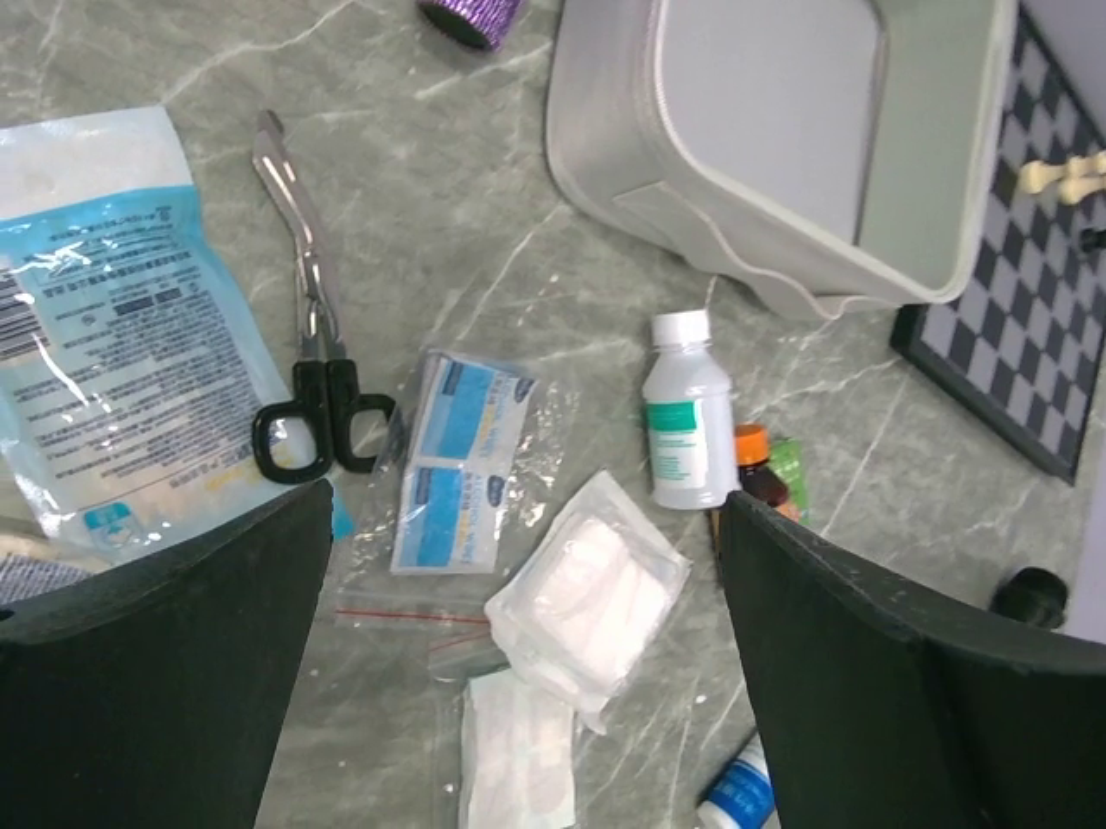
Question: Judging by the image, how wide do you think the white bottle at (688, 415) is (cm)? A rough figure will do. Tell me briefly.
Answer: The white bottle at (688, 415) is roughly 4 cm across.

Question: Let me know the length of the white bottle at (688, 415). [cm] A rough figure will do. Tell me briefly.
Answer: The estimate for the length of the white bottle at (688, 415) is 10 cm.

